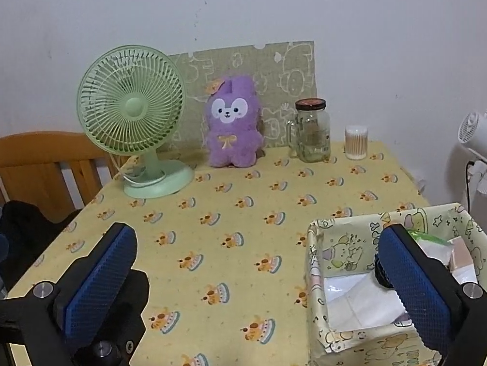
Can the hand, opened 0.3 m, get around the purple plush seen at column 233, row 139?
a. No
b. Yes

b

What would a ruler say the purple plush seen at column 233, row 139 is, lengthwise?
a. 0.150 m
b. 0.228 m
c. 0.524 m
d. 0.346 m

b

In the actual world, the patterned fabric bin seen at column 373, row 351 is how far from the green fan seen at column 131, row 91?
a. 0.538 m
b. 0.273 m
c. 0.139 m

a

